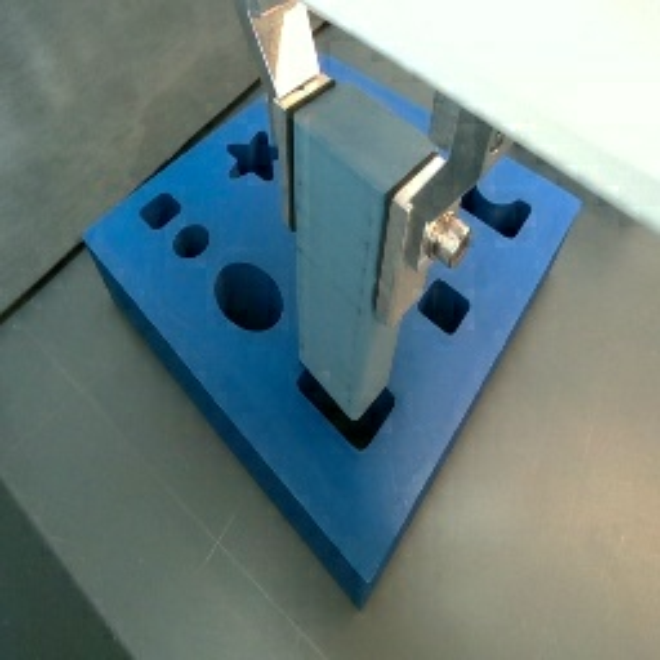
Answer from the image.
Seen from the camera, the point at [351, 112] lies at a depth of 12.6 cm.
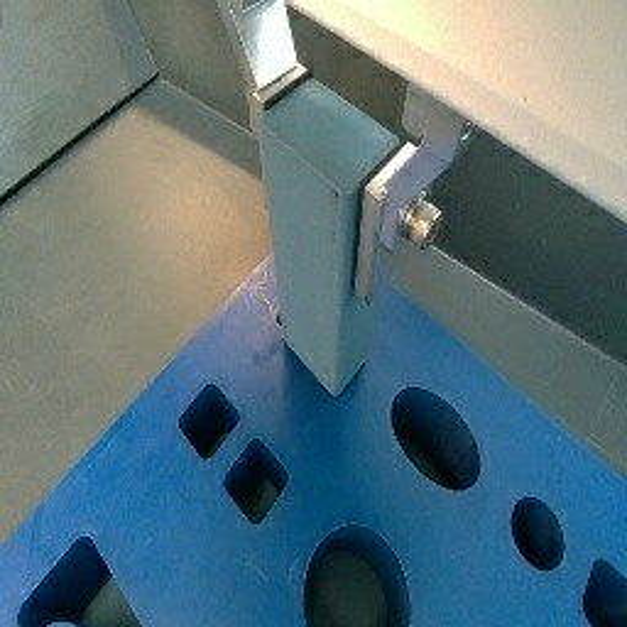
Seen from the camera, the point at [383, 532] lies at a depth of 16.4 cm.
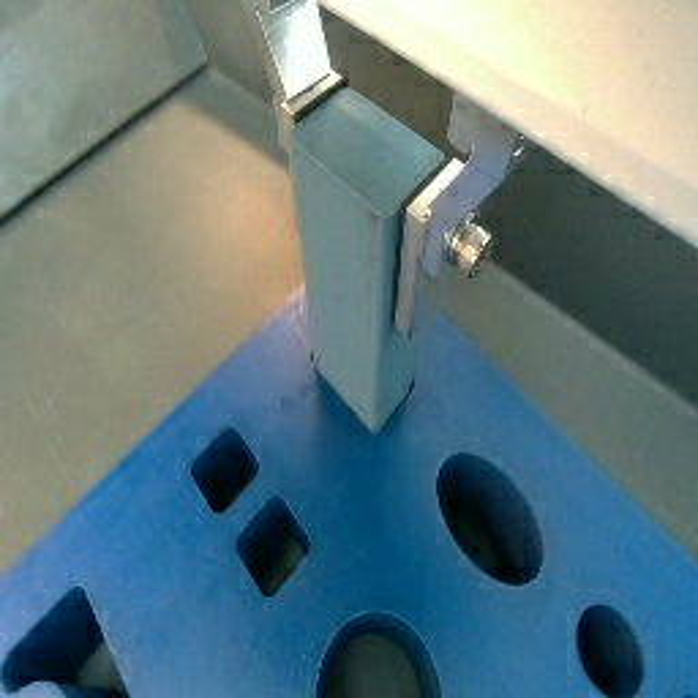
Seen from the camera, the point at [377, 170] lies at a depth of 11.2 cm.
